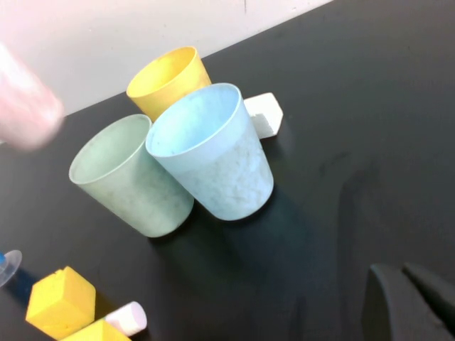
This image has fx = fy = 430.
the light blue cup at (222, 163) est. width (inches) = 2.5
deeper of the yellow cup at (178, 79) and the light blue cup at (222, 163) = yellow cup
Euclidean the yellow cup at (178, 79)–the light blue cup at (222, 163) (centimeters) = 13.3
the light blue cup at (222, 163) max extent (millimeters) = 100
